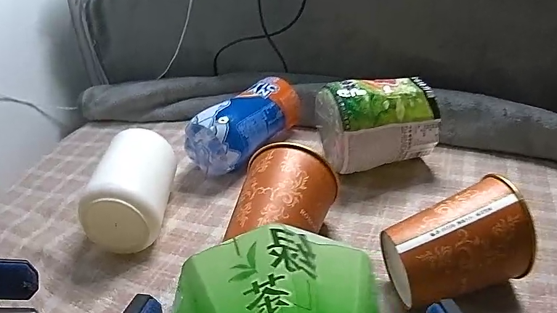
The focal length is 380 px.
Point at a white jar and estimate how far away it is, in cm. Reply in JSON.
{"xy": [126, 196], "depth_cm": 25.8}
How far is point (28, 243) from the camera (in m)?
0.311
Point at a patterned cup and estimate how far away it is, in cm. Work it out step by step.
Position in the image: (289, 185)
Endpoints: (243, 186), (326, 214)
Size in the image = √((326 - 243)² + (214 - 186)²) = 88 px
Real size ≈ 5.9 cm
Depth = focal length · real size / size in the image = 380 · 5.9 / 88 = 25.5 cm
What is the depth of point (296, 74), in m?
0.446
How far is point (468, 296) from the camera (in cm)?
22.5
